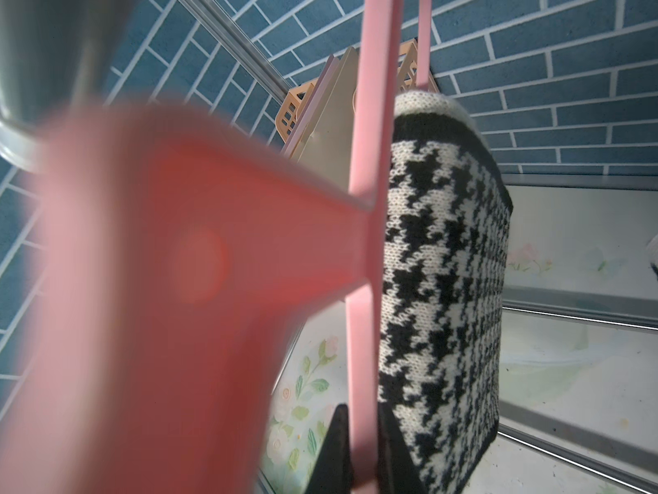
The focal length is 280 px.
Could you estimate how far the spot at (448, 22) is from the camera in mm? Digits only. 347
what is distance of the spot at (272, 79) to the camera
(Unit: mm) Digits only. 616
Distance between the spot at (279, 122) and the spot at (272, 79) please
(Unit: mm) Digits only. 79
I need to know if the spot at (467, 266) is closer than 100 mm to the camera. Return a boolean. false
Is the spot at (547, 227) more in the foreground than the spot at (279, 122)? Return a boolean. true
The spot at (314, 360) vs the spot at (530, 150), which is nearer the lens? spot at (530, 150)
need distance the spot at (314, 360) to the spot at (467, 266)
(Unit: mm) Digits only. 531
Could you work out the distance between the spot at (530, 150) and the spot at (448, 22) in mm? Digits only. 247
